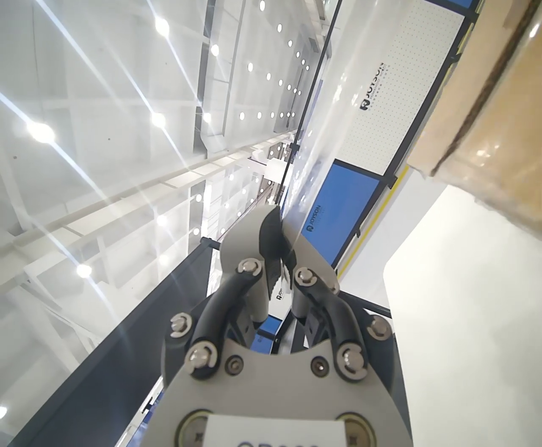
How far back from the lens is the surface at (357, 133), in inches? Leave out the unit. 78.9
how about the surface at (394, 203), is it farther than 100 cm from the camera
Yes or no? Yes
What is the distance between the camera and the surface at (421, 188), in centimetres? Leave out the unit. 155.5
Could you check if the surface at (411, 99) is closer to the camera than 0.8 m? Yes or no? No
